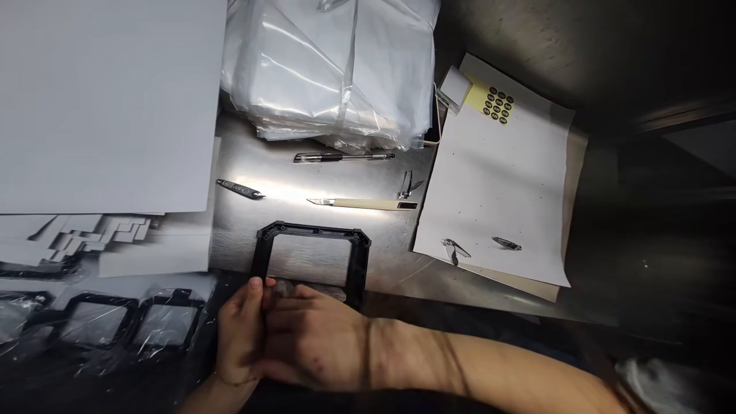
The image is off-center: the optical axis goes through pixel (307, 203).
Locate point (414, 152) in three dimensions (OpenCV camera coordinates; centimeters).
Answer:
(16.9, -10.6, 28.6)

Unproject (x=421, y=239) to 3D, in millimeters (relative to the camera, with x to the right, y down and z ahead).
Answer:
(164, 71, 263)

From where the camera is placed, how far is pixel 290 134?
206 mm

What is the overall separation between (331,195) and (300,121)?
0.393ft

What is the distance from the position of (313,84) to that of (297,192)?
0.148 meters

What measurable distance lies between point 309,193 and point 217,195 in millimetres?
110

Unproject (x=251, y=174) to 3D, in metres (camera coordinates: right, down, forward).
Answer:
(-0.070, -0.047, 0.226)

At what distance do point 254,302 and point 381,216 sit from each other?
0.669ft

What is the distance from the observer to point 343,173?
0.254m

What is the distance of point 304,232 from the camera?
22.6 centimetres

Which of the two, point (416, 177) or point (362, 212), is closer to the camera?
point (362, 212)

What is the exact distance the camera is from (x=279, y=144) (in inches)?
9.78

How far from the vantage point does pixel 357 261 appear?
0.233 meters

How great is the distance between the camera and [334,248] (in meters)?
0.235

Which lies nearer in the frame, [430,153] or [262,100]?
[262,100]

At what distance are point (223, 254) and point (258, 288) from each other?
6.2cm

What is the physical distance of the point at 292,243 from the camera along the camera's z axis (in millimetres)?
224

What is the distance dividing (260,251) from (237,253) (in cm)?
2.9

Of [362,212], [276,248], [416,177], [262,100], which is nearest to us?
[262,100]

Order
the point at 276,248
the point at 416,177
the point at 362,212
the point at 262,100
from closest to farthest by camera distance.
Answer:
the point at 262,100 → the point at 276,248 → the point at 362,212 → the point at 416,177

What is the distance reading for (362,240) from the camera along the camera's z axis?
237 millimetres

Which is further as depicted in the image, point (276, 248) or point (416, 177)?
point (416, 177)

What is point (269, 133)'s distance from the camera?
207mm
